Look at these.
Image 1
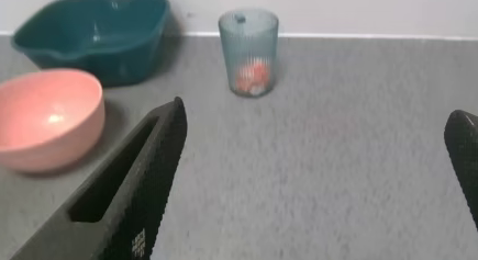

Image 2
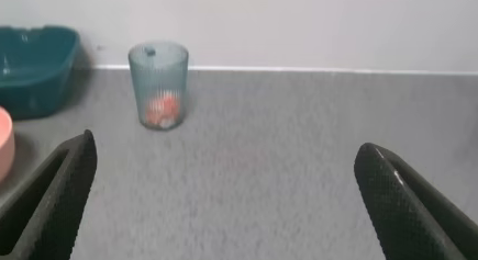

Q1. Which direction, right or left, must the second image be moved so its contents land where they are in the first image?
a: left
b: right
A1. b: right

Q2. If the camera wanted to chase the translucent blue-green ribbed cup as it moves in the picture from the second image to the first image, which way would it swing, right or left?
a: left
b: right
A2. b: right

